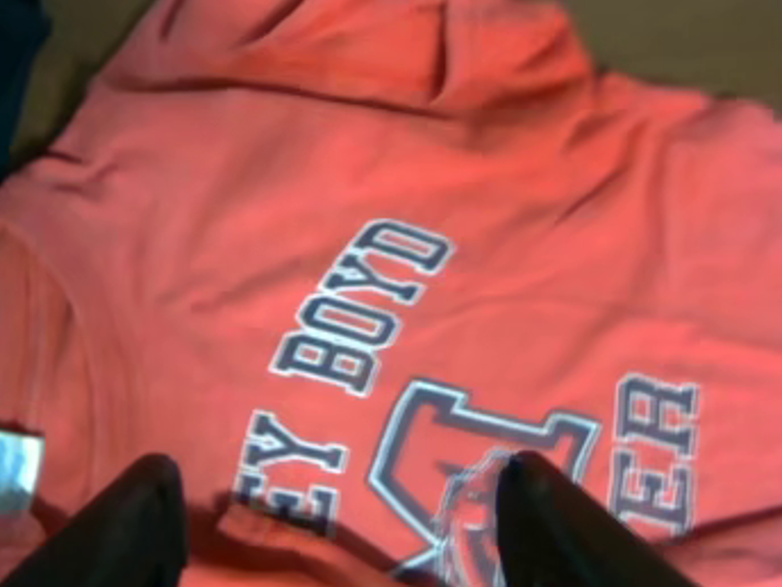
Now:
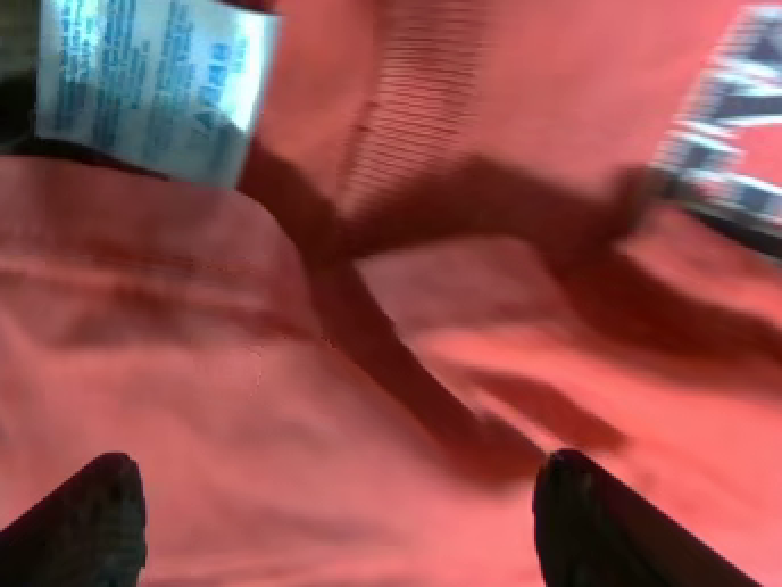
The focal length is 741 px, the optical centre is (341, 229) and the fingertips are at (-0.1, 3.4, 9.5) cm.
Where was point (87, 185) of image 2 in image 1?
out of view
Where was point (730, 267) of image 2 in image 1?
[273, 530]
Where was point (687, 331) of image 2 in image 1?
[254, 563]
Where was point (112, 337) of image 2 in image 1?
out of view
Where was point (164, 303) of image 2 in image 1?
out of view
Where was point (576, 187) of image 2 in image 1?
[197, 504]
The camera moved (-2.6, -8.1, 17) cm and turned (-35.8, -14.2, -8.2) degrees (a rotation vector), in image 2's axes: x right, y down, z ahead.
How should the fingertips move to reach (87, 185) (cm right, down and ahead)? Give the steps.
Same point in image 1: out of view, so can't triangulate
Depth ≈ 12.2 cm
Right of the camera = (x − centre x) × depth ÷ focal length = (87 − 341) × 12.2 ÷ 741 = -4.2 cm
Down from the camera = (y − centre y) × depth ÷ focal length = (185 − 229) × 12.2 ÷ 741 = -0.7 cm
Offset = (right, down, depth) − fingertips = (-4.2, -0.7, 12.2) − (-0.1, 3.4, 9.5) = (-4.1, -4.1, 2.7) cm
Between the fingers? no
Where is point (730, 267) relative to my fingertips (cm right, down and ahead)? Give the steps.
Same point in image 1: (273, 530)
Lens distortion: small
Without the rotation = (273, 530) rotated by (35.8, 14.2, 8.2) degrees = (455, 49)
Parallax in x = 455 − 730 = -275 px
Pixels from centre = 455 − 341 = 114 px
Depth = (focal length × move right − pixels from centre × move ahead) ÷ parallax = (741 × (-2.6) − 114 × 17) ÷ (-275) = (-1926.6 − 1938) ÷ (-275) = -3864.6 ÷ (-275) = 14.1 cm
Right of the camera = (x − centre x) × depth ÷ focal length = (730 − 341) × 14.1 ÷ 741 = 7.4 cm
Down from the camera = (y − centre y) × depth ÷ focal length = (267 − 229) × 14.1 ÷ 741 = 0.7 cm
Offset = (right, down, depth) − fingertips = (7.4, 0.7, 14.1) − (-0.1, 3.4, 9.5) = (7.5, -2.7, 4.6) cm
Between the fingers? no
